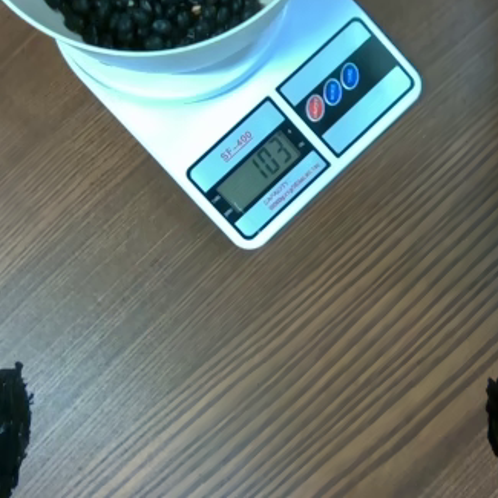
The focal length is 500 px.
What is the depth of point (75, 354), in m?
0.302
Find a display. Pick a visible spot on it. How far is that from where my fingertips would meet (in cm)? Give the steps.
Where the fingertips would meet: pixel (267, 400), depth ≈ 9.5 cm
Display: pixel (275, 155), depth ≈ 29.4 cm
Forward = object depth - fingertip depth = 29.4 - 9.5 = 19.9 cm
Right of the fingertips ≈ 0.3 cm
Down from the fingertips ≈ -7.4 cm
Total distance = sqrt(forward^2 + right^2 + down^2) = sqrt(19.9^2 + 0.3^2 + (-7.4)^2) = 21.2 cm
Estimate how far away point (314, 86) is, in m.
0.296
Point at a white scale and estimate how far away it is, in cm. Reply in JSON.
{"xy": [255, 127], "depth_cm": 29.2}
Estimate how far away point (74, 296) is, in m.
0.304
